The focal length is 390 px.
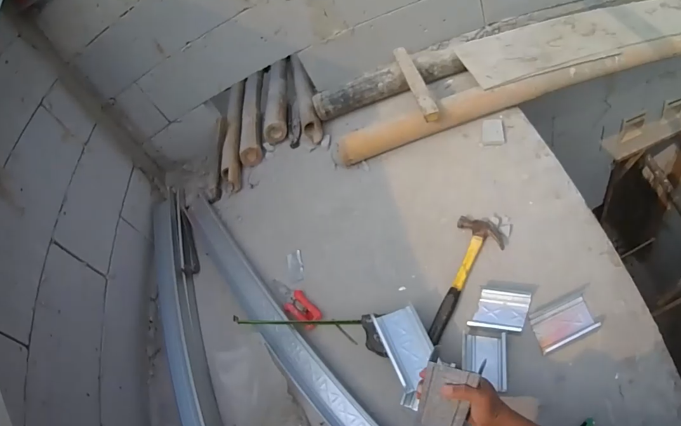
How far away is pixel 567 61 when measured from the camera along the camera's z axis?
79.8cm

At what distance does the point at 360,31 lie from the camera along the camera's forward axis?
1062 millimetres

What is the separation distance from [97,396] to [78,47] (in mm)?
916

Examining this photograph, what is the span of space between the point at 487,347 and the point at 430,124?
1.748 feet

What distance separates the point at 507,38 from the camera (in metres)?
0.925

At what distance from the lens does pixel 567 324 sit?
571 mm

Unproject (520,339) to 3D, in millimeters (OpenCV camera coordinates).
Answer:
(307, 221, 600)

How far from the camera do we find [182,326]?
86.0 centimetres

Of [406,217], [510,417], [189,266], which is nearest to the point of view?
[510,417]

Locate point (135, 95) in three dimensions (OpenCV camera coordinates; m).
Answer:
(-0.652, -0.363, 1.060)

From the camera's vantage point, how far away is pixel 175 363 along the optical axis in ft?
2.646

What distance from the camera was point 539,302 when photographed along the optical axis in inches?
24.43

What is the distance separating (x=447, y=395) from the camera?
46.7 cm

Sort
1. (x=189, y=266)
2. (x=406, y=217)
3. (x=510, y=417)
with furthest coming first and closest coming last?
1. (x=189, y=266)
2. (x=406, y=217)
3. (x=510, y=417)

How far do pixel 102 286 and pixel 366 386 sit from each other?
28.02 inches

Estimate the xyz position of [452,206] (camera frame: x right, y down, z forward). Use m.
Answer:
(0.234, -0.015, 0.794)

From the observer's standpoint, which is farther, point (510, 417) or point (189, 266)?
point (189, 266)

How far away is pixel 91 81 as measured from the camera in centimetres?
97.2

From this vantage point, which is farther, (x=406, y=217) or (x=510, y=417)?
(x=406, y=217)

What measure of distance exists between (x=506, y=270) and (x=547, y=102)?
106.6 cm

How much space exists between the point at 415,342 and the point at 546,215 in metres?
0.359

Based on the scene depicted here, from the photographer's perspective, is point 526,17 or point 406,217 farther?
point 526,17

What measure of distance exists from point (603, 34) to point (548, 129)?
719 mm
